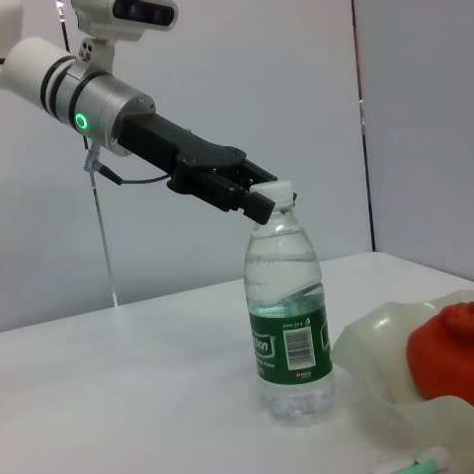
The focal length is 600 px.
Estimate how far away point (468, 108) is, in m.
0.68
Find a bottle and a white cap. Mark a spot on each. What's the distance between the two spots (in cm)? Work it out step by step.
Bottle: at (282, 269), depth ≈ 44.8 cm
White cap: at (277, 192), depth ≈ 44.4 cm
Gap in the image plane ≈ 5.8 cm
Depth gap = 44.8 - 44.4 = 0.4 cm
Total distance = √(gap in the image plane² + depth gap²) = √(5.8² + 0.4²) = 5.8 cm
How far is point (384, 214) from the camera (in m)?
0.88
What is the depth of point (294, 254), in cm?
44.9
